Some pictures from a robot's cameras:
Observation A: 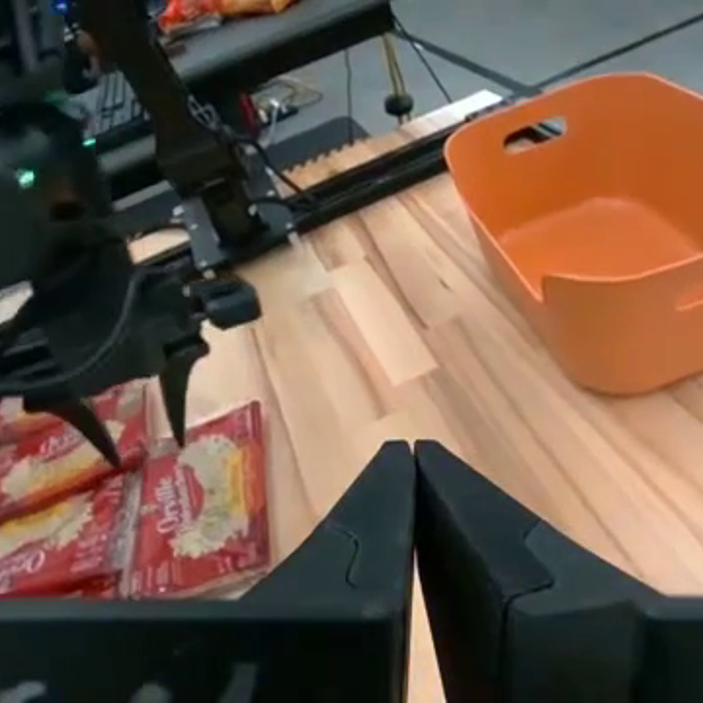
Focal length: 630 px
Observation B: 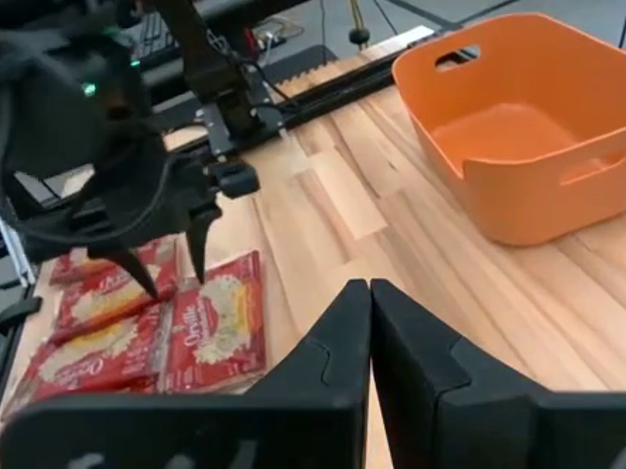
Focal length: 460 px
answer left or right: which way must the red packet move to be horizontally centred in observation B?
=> right
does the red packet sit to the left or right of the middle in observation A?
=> left
